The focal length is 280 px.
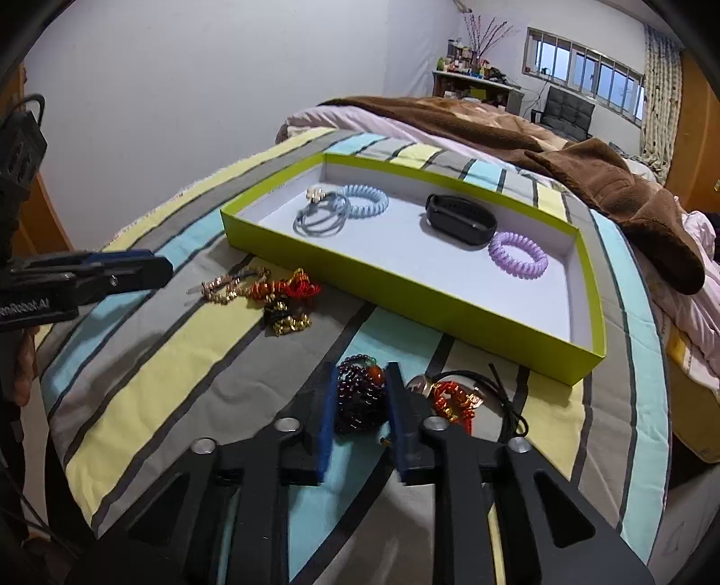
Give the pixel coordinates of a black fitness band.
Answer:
(461, 218)

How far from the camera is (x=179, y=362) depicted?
0.14 m

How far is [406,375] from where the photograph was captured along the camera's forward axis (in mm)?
139

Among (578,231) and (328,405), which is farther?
(578,231)

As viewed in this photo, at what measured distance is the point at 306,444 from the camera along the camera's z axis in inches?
2.84

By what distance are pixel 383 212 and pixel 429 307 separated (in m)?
0.13

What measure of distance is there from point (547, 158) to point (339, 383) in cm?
72.1

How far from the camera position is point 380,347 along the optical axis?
151mm

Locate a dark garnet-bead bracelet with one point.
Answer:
(360, 398)

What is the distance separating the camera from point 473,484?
0.168ft

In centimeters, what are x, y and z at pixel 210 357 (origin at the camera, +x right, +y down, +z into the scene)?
(-8.6, 3.2, 14.4)

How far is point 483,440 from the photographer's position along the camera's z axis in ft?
0.24

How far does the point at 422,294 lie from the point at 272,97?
1.48 meters

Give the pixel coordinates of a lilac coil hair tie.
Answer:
(519, 255)

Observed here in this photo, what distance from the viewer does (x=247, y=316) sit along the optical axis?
0.17 meters

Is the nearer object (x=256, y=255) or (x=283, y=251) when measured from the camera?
(x=283, y=251)

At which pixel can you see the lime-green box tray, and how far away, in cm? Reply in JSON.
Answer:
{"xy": [405, 295], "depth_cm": 15.0}

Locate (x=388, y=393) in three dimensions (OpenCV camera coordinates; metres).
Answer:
(0.011, 0.034, 0.098)

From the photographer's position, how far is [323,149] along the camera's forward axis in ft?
1.23

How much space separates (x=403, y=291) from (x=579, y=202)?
521mm

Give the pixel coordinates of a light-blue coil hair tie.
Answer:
[363, 200]

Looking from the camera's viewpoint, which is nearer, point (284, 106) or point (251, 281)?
point (251, 281)
